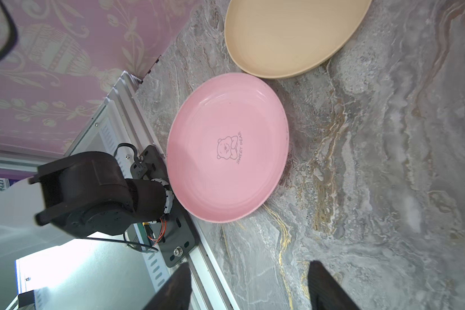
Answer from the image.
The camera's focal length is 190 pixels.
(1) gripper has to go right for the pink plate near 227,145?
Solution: No
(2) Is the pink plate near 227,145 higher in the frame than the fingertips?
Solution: Yes
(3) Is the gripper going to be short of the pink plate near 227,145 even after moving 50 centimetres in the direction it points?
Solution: No
